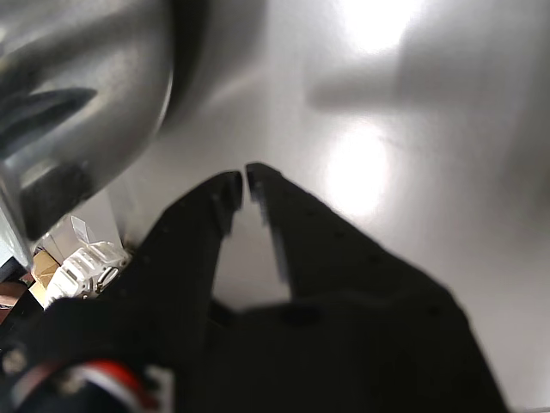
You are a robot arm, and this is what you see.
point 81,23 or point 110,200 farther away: point 110,200
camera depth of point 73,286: 0.258 m
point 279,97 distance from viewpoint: 0.143 m
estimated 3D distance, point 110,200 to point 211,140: 0.149 m
